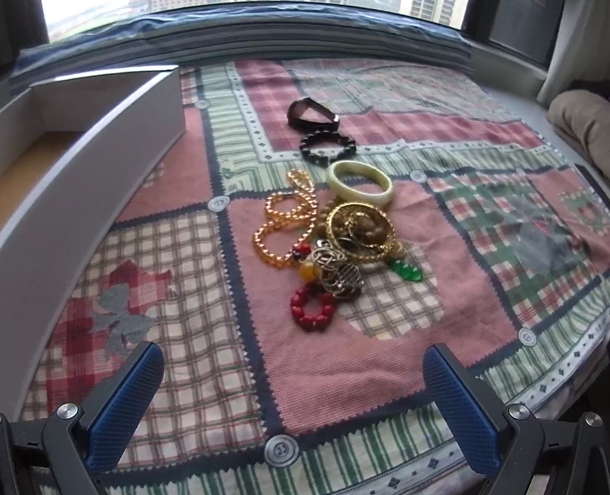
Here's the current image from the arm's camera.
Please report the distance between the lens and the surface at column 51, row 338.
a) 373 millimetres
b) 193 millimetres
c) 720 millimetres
b
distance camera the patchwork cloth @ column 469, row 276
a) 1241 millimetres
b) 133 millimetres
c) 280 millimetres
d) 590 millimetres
c
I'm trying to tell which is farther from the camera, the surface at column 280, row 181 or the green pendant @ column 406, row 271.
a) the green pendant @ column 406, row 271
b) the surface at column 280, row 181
b
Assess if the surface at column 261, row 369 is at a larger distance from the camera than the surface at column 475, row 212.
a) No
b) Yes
a
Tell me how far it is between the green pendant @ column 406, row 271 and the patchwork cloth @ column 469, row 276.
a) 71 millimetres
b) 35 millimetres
a
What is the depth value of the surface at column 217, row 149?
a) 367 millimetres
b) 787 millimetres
a
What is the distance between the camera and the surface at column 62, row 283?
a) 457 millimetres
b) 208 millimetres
b
